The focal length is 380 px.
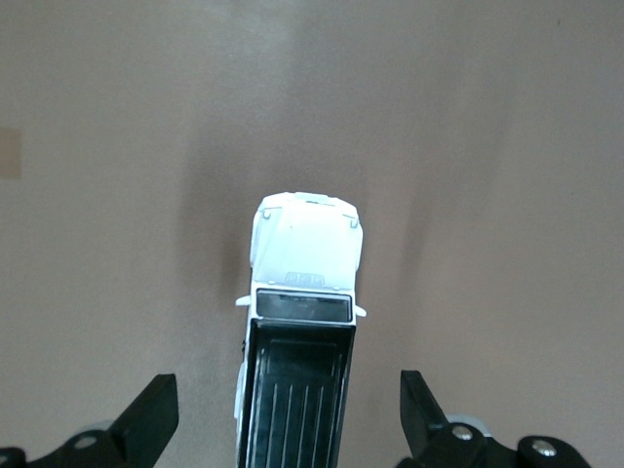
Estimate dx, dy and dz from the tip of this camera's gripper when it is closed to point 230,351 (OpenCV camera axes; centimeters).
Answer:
(-3.5, -0.2, 3.7)

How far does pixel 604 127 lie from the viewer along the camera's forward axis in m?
0.206

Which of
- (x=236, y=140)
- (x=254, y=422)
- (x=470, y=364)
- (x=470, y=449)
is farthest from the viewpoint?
(x=470, y=364)

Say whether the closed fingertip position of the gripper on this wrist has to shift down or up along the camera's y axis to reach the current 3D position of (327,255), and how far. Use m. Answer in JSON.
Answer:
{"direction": "up", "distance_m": 0.054}

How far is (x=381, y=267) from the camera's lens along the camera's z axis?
20.4 centimetres

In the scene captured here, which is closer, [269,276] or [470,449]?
[470,449]

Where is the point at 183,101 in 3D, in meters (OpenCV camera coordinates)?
(-0.064, -0.066, 0.182)

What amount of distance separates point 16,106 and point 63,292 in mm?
90

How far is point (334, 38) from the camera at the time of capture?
186 millimetres

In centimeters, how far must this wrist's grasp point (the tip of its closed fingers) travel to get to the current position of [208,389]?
6.3

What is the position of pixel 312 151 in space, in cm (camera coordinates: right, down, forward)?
(-0.1, -4.4, 19.2)

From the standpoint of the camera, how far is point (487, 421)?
0.223 meters

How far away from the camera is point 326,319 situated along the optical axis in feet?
0.510

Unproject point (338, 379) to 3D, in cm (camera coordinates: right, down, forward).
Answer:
(1.0, 5.8, 15.6)

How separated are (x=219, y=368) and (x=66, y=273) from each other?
9.1cm

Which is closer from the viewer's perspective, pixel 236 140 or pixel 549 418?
pixel 236 140

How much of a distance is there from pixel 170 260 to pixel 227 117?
0.077 meters

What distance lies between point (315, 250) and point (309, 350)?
44mm

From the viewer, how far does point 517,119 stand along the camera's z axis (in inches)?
7.89

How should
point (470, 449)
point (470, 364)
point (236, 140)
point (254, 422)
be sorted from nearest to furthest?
point (470, 449) → point (254, 422) → point (236, 140) → point (470, 364)

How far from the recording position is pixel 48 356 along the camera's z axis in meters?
0.191

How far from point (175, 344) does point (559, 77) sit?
0.812ft

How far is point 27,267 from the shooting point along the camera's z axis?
0.605 feet

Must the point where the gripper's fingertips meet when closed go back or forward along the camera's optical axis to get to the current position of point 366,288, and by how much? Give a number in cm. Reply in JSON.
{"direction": "forward", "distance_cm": 4.0}

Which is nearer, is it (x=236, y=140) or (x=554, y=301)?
(x=236, y=140)

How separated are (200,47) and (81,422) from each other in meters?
0.201

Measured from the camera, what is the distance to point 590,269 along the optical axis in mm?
216
